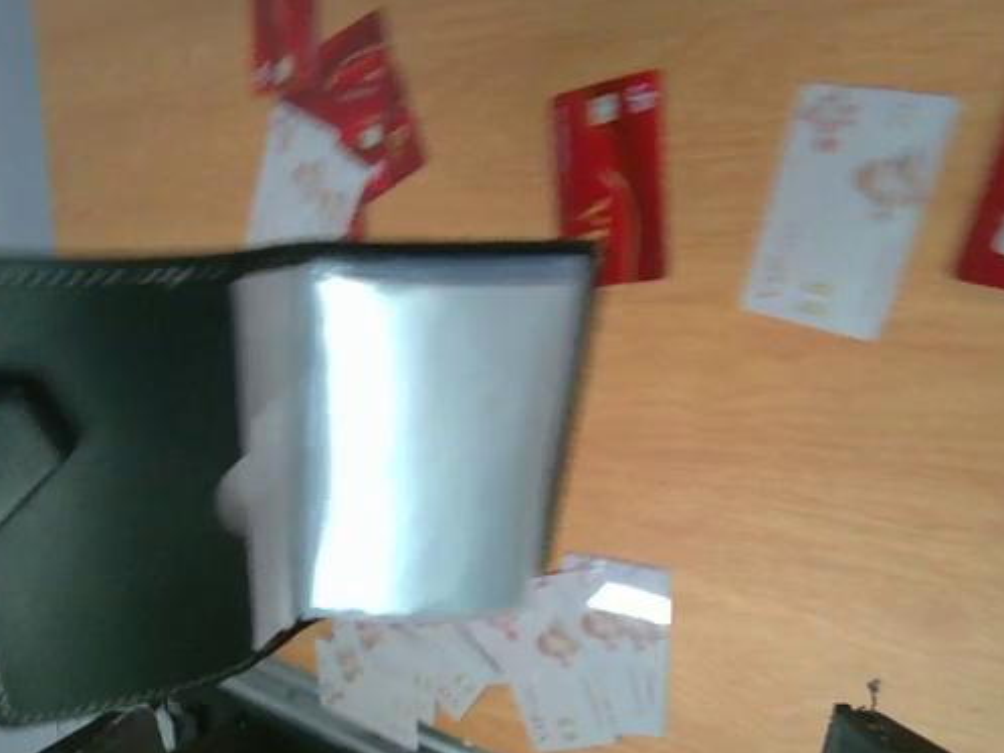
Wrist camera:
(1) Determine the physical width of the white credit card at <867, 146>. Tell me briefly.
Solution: Somewhere near 5.2 cm.
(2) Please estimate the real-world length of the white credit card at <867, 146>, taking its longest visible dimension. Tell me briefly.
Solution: 8.4 cm, roughly.
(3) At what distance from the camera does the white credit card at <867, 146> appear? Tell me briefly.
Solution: I'd say 28.4 cm.
